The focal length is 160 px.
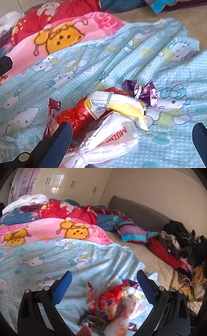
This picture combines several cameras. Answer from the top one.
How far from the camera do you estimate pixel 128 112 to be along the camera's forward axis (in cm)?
23.8

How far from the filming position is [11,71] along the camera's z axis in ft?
1.909

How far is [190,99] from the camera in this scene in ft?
0.807

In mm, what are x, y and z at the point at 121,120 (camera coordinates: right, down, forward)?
(24, 51, 215)

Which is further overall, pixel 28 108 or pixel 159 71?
pixel 28 108

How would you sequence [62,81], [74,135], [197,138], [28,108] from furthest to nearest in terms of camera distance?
1. [62,81]
2. [28,108]
3. [74,135]
4. [197,138]

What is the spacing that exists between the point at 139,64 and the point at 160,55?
5.3cm

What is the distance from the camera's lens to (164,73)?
0.300 meters

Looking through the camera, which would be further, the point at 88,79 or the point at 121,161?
the point at 88,79

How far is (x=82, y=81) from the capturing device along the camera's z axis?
0.390 meters

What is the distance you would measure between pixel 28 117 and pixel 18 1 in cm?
253.0

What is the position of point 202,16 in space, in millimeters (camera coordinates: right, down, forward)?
(375, -268, 489)

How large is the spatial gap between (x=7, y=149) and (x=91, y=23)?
49.3cm

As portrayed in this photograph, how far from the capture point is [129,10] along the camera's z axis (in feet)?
2.576

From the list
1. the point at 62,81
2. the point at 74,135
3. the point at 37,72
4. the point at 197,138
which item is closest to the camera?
the point at 197,138

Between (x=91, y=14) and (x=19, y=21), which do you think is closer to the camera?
(x=91, y=14)

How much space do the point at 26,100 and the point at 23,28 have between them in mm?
514

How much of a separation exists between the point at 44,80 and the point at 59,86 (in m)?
0.092

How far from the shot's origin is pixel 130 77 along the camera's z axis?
34.1 cm

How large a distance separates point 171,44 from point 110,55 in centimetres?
16.3

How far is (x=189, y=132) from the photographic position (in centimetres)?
20.5

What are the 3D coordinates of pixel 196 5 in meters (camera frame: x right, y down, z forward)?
(0.422, -0.374, 0.582)

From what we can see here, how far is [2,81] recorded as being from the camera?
582 millimetres
